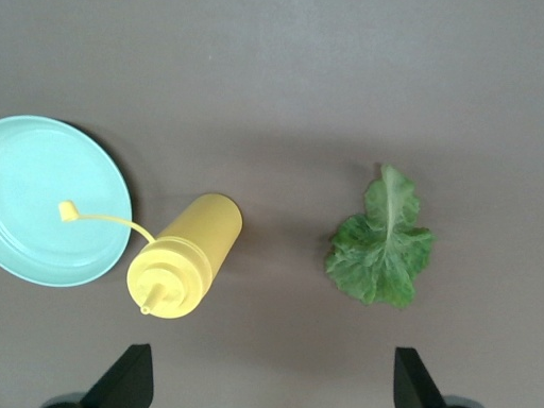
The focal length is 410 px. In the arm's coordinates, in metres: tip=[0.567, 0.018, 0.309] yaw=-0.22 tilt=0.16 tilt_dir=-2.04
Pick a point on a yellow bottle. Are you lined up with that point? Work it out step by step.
Yellow bottle: pixel (170, 275)
Where the gripper would land: (302, 187)
Error right in the image: about -0.095 m
Error up in the image: about -0.030 m
Image right, in the arm's axes = (cos(yaw), sin(yaw)) = (cos(-0.22), sin(-0.22)) = (0.976, -0.218)
Image up, in the arm's axes = (-sin(yaw), cos(yaw)) = (0.218, 0.976)
Move = error right * image right + error up * image up = -0.095 * (0.976, -0.218) + (-0.030) * (0.218, 0.976) = (-0.099, -0.009) m
Target = tip + move = (0.567, 0.018) + (-0.099, -0.009) = (0.468, 0.009) m
Distance to move = sqrt((-0.099)^2 + (-0.009)^2) = 0.099 m
Lined up (within 0.02 m)? 0.099 >= 0.02, so no
